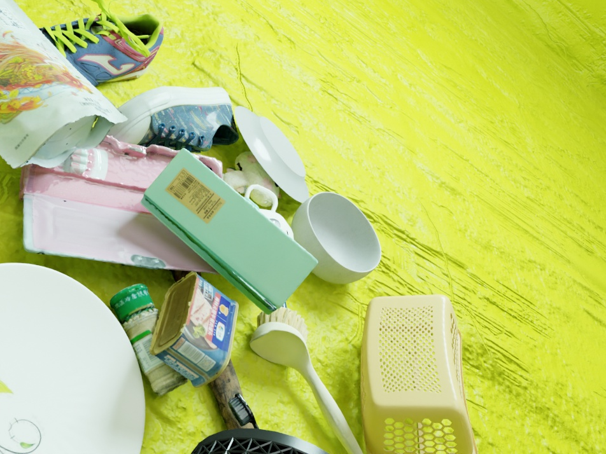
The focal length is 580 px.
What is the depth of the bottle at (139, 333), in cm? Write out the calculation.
Edge pixels: (124, 288), (173, 389)
Physical size parallel to the image plane ≈ 11.3 cm
Size in the image = √((173 − 124)² + (389 − 288)²) = 112 px
Distance from the camera = focal length × physical size ÷ size in the image = 580 × 11.3 ÷ 112 = 58.5 cm
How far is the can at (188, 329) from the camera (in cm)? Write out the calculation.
Edge pixels: (223, 293), (170, 366)
Physical size parallel to the image plane ≈ 8.8 cm
Size in the image = √((223 − 170)² + (366 − 293)²) = 90 px
Distance from the camera = focal length × physical size ÷ size in the image = 580 × 8.8 ÷ 90 = 56.7 cm
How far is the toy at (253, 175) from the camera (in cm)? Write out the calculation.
Edge pixels: (235, 158), (279, 195)
Physical size parallel to the image plane ≈ 8.0 cm
Size in the image = √((279 − 235)² + (195 − 158)²) = 57 px
Distance from the camera = focal length × physical size ÷ size in the image = 580 × 8.0 ÷ 57 = 81.4 cm
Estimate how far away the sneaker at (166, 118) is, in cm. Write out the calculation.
Edge pixels: (109, 132), (238, 136)
Physical size parallel to the image plane ≈ 16.8 cm
Size in the image = √((238 − 109)² + (136 − 132)²) = 129 px
Distance from the camera = focal length × physical size ÷ size in the image = 580 × 16.8 ÷ 129 = 75.5 cm
